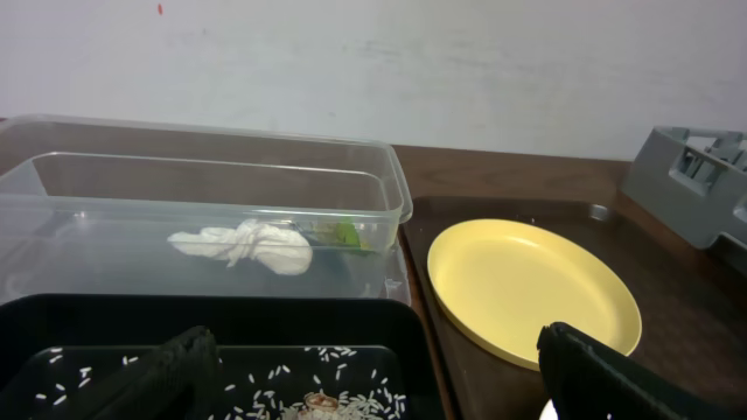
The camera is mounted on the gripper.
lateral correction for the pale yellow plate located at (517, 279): Right
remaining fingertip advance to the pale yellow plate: 0.229 metres
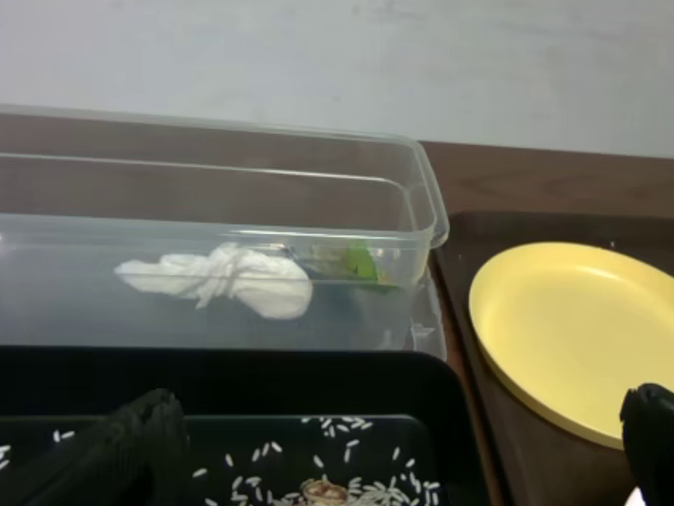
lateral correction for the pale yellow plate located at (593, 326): Right
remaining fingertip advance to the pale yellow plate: 0.228 metres
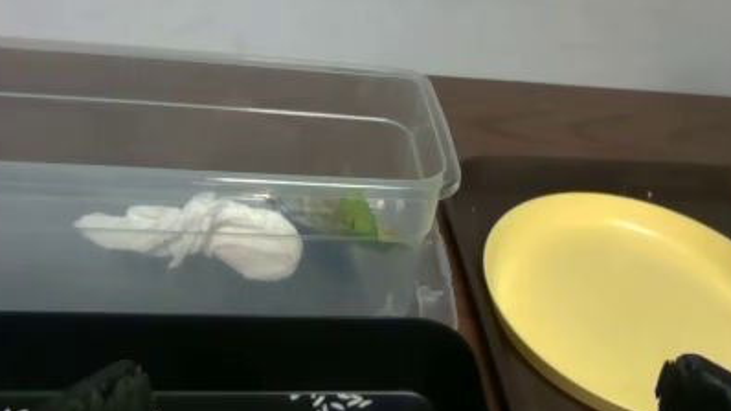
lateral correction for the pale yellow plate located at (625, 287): Right
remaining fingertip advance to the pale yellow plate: 0.229 metres
